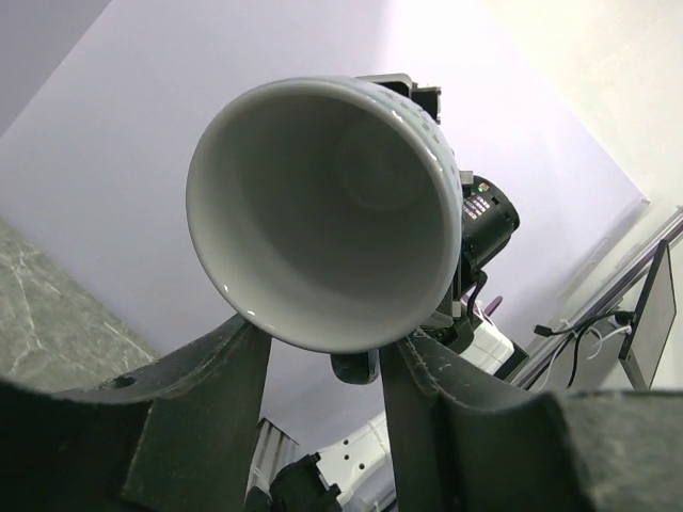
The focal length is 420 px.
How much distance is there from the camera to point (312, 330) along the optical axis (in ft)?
0.363

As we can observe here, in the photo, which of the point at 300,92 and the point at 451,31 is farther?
the point at 451,31

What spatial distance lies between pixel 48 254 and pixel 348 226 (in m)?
0.827

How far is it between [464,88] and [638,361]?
0.554m

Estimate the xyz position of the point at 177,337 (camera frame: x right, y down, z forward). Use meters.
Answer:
(-0.315, 0.153, 0.807)

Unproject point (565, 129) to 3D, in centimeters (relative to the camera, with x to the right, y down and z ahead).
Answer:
(43.0, -24.7, 79.1)

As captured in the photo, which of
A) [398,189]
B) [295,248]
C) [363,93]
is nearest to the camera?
[363,93]

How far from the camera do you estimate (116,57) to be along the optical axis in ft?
2.427

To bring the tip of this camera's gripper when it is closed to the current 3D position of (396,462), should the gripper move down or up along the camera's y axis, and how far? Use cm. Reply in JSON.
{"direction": "down", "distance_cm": 3.8}

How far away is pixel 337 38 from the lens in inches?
29.37

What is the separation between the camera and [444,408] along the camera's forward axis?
69mm

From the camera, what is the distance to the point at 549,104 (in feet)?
2.567

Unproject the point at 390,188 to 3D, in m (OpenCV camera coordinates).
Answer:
(0.018, -0.026, 0.155)

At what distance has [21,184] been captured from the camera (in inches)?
30.11

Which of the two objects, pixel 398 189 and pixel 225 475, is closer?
pixel 225 475

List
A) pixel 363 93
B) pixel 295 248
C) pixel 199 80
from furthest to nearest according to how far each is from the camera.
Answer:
pixel 199 80, pixel 295 248, pixel 363 93

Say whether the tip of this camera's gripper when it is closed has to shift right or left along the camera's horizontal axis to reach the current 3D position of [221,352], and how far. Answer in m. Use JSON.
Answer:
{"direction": "left", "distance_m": 0.021}

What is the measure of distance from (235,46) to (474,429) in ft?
2.697

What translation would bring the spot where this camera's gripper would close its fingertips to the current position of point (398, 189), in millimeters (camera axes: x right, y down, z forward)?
(27, -43, 4)

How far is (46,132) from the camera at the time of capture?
0.754 meters

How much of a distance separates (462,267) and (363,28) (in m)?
0.604

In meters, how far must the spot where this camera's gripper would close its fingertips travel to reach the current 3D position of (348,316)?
0.036

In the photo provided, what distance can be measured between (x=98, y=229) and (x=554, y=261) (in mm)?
884

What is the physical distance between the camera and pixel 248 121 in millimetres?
97

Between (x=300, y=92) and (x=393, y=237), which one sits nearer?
(x=300, y=92)

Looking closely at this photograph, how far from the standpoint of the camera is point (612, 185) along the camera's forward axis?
813mm

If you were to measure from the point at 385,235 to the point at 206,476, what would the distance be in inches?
3.68
